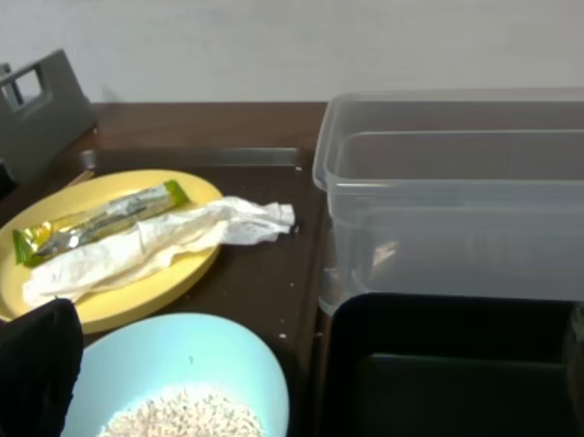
end effector line-up move for the light blue bowl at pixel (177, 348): 77 millimetres to the left / 133 millimetres down.
end effector to the light blue bowl axial: 132 millimetres.
gripper lateral delta to the yellow plate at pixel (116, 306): 136 millimetres to the left.
gripper approach offset of the yellow plate: 189 millimetres.
